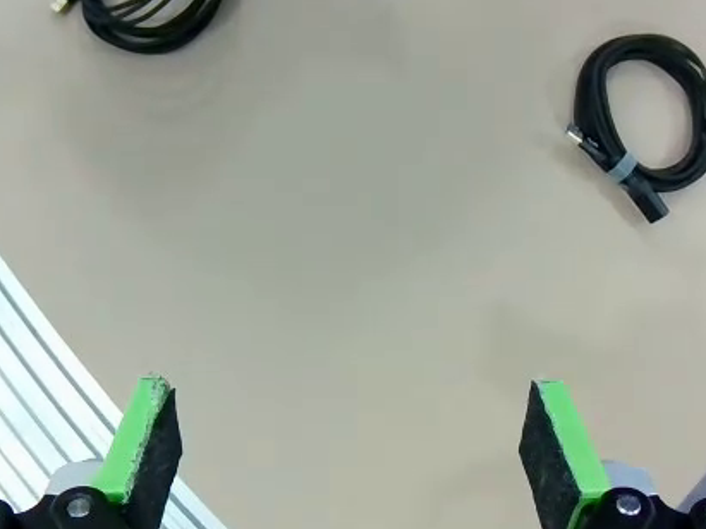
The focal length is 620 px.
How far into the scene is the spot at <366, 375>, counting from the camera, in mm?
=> 412 mm
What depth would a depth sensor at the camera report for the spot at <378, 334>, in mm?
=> 414 mm
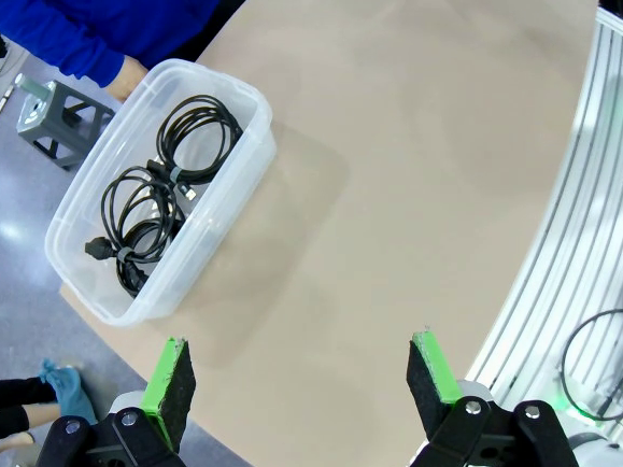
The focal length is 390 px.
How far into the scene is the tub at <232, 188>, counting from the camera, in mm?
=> 467 mm
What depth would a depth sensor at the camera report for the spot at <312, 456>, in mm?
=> 429 mm
